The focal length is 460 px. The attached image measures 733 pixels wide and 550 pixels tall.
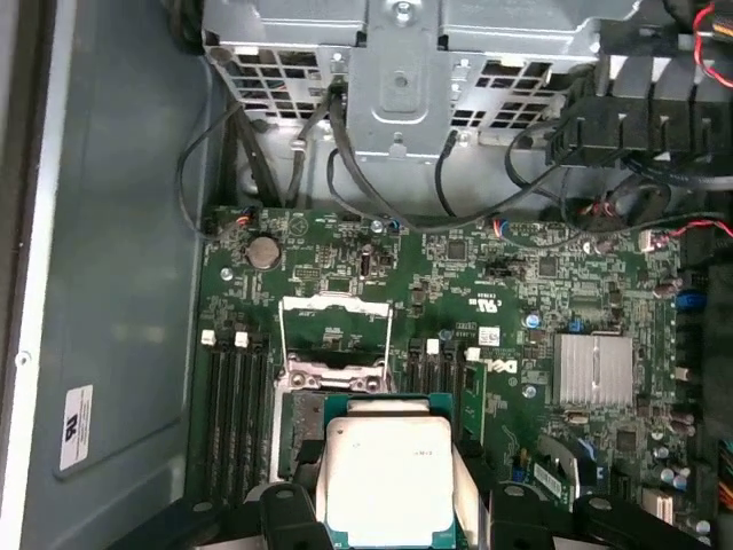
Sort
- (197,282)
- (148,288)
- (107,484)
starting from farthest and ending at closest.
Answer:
(197,282), (148,288), (107,484)

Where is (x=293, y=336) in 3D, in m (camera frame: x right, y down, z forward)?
(-0.044, 0.035, 0.287)

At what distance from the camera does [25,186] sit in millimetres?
145

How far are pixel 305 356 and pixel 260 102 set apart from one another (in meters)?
0.161

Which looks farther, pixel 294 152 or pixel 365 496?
pixel 294 152

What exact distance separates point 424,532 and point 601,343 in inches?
7.05

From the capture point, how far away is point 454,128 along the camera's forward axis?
0.302 m

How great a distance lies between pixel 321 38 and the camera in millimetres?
219

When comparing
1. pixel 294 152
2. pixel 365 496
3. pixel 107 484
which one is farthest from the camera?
pixel 294 152

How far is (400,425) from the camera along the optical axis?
159 millimetres

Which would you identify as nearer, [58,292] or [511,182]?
[58,292]

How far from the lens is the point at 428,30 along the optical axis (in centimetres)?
21.5

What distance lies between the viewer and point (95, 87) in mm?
178

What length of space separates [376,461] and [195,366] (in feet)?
0.557

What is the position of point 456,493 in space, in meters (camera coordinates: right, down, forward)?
(0.030, 0.069, 0.146)

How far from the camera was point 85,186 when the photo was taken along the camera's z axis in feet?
0.576

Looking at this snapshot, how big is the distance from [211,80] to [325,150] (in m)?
0.085

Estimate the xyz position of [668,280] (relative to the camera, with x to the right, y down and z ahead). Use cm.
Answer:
(19.1, 0.0, 28.2)

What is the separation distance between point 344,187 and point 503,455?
7.86 inches

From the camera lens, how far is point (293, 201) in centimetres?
30.5

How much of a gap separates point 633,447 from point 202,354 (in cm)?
27.4

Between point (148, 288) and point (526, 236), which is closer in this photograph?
point (148, 288)

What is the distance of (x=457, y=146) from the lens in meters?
0.307
